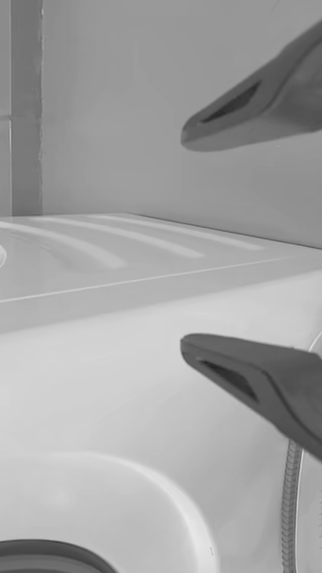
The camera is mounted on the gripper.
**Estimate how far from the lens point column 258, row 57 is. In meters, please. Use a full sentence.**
Point column 258, row 57 lies at roughly 0.573 meters from the camera.

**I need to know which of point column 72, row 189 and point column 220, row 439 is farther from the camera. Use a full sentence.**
Between point column 72, row 189 and point column 220, row 439, the greater distance from the camera belongs to point column 72, row 189.

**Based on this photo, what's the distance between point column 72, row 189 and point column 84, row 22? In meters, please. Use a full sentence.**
From point column 72, row 189 to point column 84, row 22 it is 0.326 meters.

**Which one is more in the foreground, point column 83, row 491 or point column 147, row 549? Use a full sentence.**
Of point column 147, row 549 and point column 83, row 491, the one nearer the lens is point column 83, row 491.

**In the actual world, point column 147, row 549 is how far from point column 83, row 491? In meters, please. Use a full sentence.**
The straight-line distance between point column 147, row 549 and point column 83, row 491 is 0.098 meters.

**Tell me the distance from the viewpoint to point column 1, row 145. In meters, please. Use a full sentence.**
Point column 1, row 145 lies at roughly 1.036 meters from the camera.

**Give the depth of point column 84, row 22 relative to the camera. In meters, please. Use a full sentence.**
From the viewpoint of this photo, point column 84, row 22 is 0.856 meters away.

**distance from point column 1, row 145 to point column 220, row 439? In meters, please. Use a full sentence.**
distance from point column 1, row 145 to point column 220, row 439 is roughly 0.900 meters

